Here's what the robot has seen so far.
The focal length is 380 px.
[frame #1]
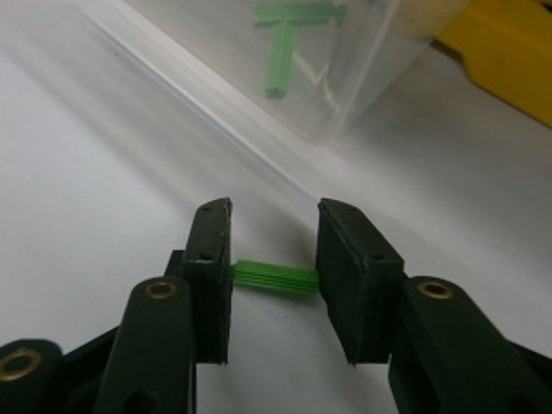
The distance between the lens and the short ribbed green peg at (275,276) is 9.4 centimetres.
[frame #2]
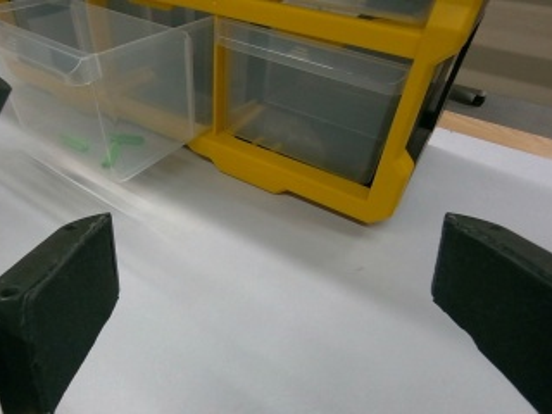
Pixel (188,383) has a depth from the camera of 16.0 centimetres.
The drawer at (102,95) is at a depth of 18.3 centimetres.
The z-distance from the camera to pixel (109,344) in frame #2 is 16.9 centimetres.
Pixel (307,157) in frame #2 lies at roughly 25.4 centimetres from the camera.
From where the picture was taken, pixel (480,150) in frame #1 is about 13.4 centimetres away.
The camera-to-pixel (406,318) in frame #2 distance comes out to 19.9 centimetres.
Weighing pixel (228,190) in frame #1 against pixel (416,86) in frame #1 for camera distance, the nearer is pixel (228,190) in frame #1.
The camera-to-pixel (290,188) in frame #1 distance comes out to 12.3 centimetres.
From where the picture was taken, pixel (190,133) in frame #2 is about 25.8 centimetres away.
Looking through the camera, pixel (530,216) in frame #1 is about 12.6 centimetres away.
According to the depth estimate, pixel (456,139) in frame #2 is 35.6 centimetres from the camera.
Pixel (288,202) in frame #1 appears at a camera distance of 12.2 centimetres.
